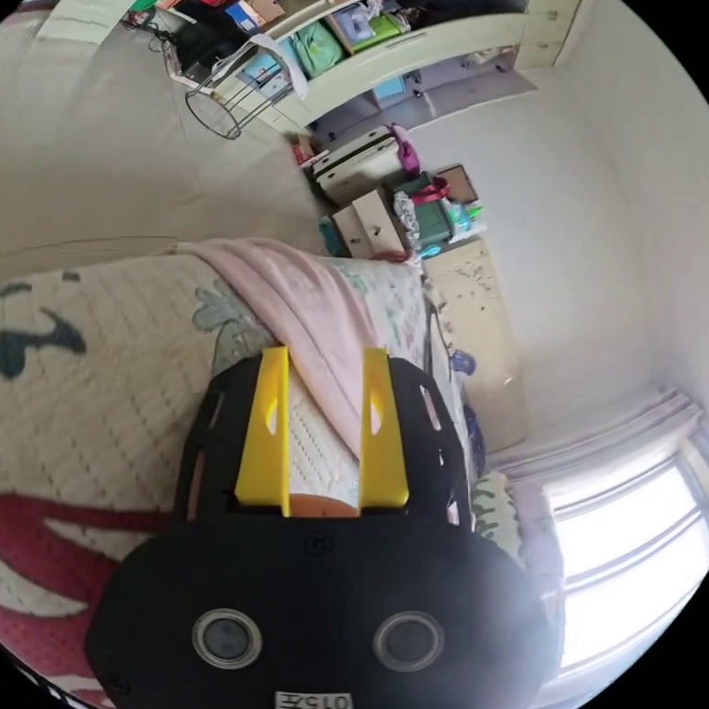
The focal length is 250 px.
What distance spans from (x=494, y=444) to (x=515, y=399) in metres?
0.533

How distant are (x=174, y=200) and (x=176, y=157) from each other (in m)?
0.249

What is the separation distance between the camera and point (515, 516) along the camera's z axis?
3.883 ft

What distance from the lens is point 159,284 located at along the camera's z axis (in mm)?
111

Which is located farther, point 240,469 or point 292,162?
point 292,162

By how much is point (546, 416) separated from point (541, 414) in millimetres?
82

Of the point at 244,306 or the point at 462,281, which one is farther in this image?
the point at 462,281

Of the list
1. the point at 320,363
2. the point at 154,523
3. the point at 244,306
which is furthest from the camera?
the point at 320,363

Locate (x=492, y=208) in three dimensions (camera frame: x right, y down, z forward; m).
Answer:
(1.247, -1.254, 1.851)

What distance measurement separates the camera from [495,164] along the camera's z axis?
5.655ft

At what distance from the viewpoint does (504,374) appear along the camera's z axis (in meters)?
2.220

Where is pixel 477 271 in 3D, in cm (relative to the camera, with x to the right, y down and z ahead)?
(108.5, -70.6, 201.6)

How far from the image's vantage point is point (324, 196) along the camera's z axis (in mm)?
1916

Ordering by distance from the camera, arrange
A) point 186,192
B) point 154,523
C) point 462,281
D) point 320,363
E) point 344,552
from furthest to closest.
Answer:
point 462,281, point 186,192, point 320,363, point 154,523, point 344,552

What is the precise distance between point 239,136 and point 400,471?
1777mm

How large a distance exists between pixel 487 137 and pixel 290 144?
1.814m

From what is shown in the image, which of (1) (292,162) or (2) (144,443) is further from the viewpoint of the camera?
(1) (292,162)

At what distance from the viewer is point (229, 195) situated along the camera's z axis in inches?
36.56

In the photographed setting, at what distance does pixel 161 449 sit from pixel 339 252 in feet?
5.629

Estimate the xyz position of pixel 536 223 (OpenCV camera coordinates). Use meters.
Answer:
(1.692, -1.152, 1.803)

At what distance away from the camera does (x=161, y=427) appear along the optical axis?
0.288ft

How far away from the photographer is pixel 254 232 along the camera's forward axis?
3.412ft

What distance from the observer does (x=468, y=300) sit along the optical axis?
2.092 meters
